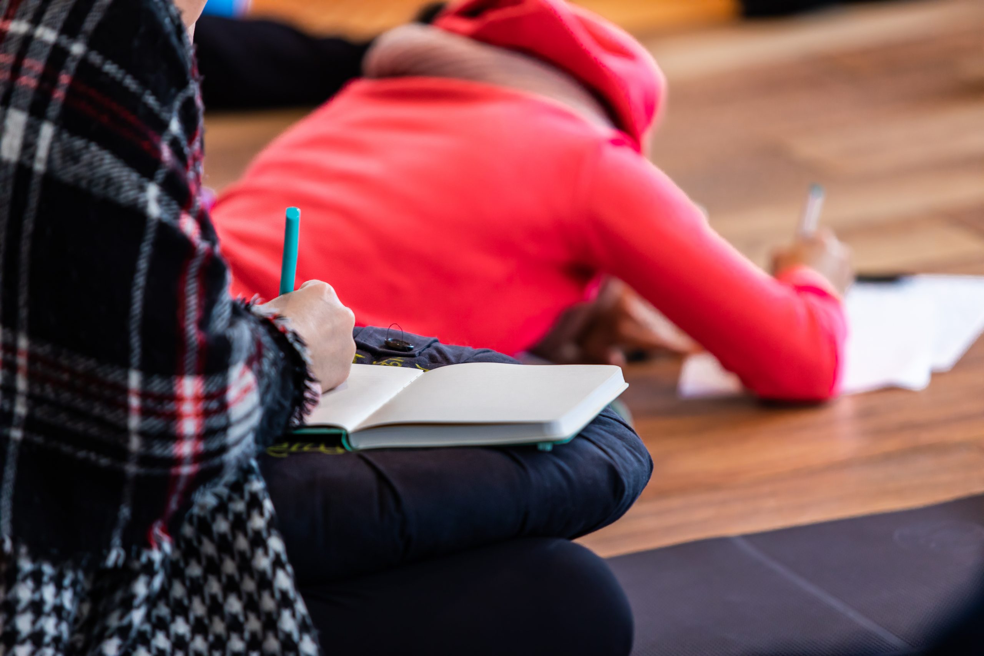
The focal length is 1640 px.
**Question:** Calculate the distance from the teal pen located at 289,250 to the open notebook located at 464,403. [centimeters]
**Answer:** 20.0 cm

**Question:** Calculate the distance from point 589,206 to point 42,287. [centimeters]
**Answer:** 70.6 cm

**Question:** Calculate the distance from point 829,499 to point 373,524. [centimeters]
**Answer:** 68.9 cm

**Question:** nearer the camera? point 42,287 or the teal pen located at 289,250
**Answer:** point 42,287

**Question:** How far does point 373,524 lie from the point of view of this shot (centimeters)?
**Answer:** 112.6 cm

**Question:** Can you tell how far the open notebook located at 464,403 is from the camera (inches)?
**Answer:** 45.8 in

